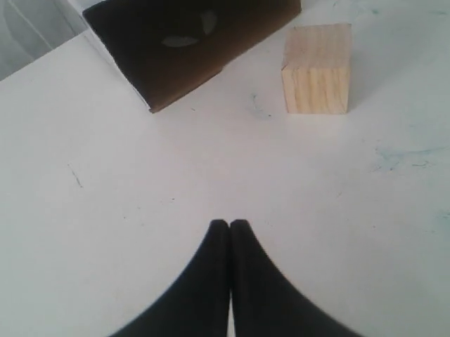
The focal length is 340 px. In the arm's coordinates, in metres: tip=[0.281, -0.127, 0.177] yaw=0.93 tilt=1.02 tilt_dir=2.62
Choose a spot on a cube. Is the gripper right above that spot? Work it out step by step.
Cube: pixel (318, 52)
Going straight down, the gripper lands at: (270, 335)
Offset right in the picture ~ 0.068 m
Offset up in the picture ~ 0.223 m
Picture right, in the arm's axes = (cos(yaw), sin(yaw)) = (cos(0.93), sin(0.93)) = (0.598, 0.802)
Picture up, in the arm's axes = (-sin(yaw), cos(yaw)) = (-0.802, 0.598)
Move = offset right * picture right + offset up * picture up = 0.068 * (0.598, 0.802) + 0.223 * (-0.802, 0.598) = (-0.138, 0.188) m
Target = tip + move = (0.281, -0.127) + (-0.138, 0.188) = (0.143, 0.061) m
Distance to move = sqrt((-0.138)**2 + 0.188**2) = 0.233 m
Lined up (within 0.02 m)? 0.233 >= 0.02, so no
